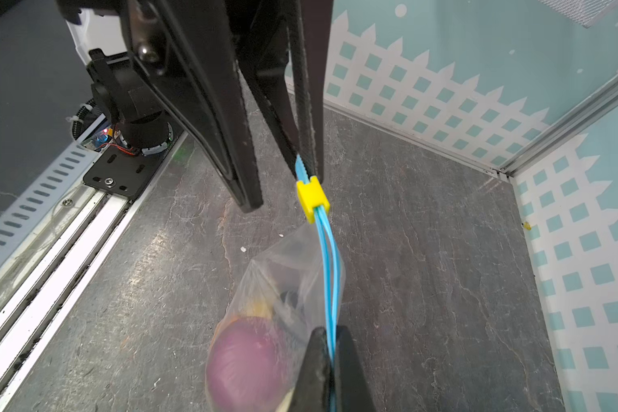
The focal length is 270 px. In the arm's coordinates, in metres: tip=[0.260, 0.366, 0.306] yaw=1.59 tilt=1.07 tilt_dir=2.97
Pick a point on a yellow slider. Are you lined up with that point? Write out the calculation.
Yellow slider: pixel (312, 199)
Spot straight below the gripper: (248, 368)
Gap right in the picture: about -0.011 m, after correcting for the viewing angle (in raw pixels, the point is right of the landing spot)
Gap up in the picture: about 0.047 m
Picture right, in the arm's axes = (cos(yaw), sin(yaw)) = (cos(1.59), sin(1.59)) = (-0.019, 1.000)
Picture up, in the arm's axes = (-sin(yaw), cos(yaw)) = (-1.000, -0.019)
Move = gap right * picture right + gap up * picture up = -0.011 * (-0.019, 1.000) + 0.047 * (-1.000, -0.019) = (-0.047, -0.012) m
Goal = tip + move = (0.260, 0.366) + (-0.047, -0.012) = (0.213, 0.354) m
Distance to move = sqrt((-0.047)^2 + (-0.012)^2) = 0.049 m
Lined up (within 0.02 m)? 0.049 >= 0.02, so no
